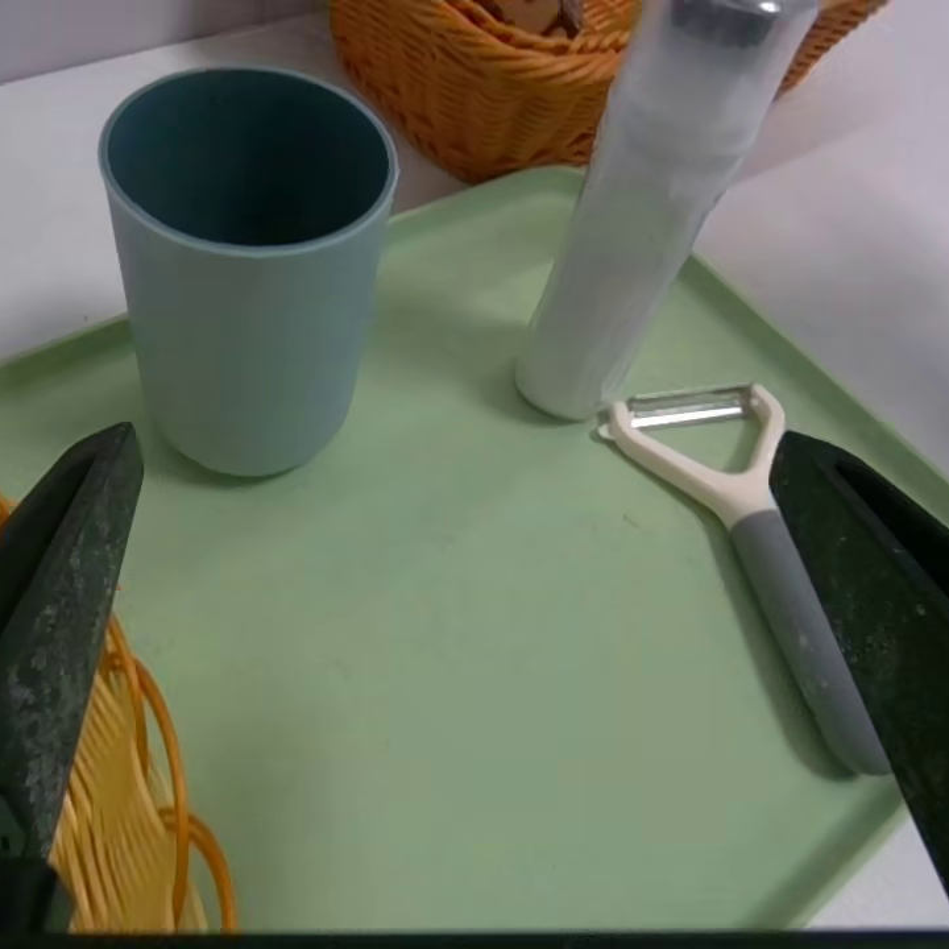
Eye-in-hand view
Q1. What's the actual width across the matte blue-grey cup?
A1. ~6.5 cm.

Q2. Checking: how far is the green tray from my camera right now?
A2. ~25.8 cm.

Q3. Tell me how far it is between the peeler at (732, 492) and the green tray at (450, 637).
A3. ~11.1 cm.

Q4. If you measured the matte blue-grey cup with a tape, what would you get along its longest side?
A4. ~11.4 cm.

